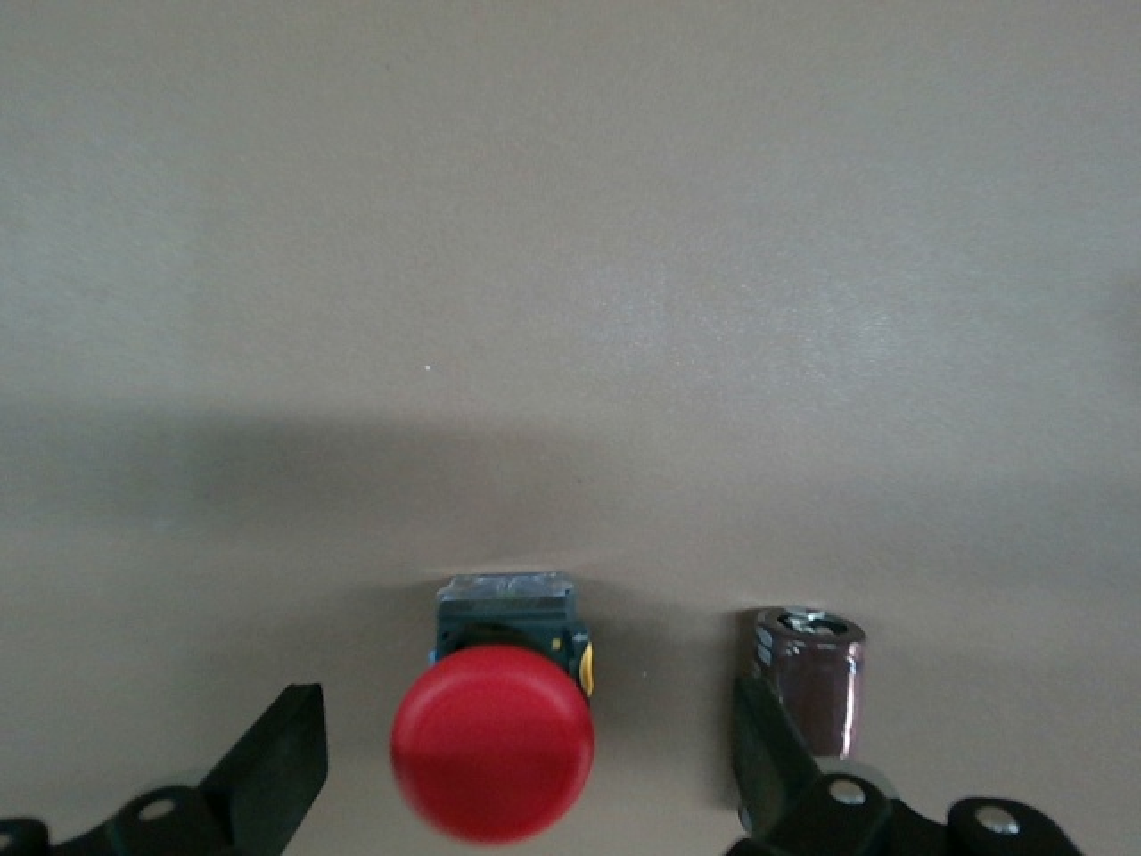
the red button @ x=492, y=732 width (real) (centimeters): 3.7
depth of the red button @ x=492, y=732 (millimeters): 129
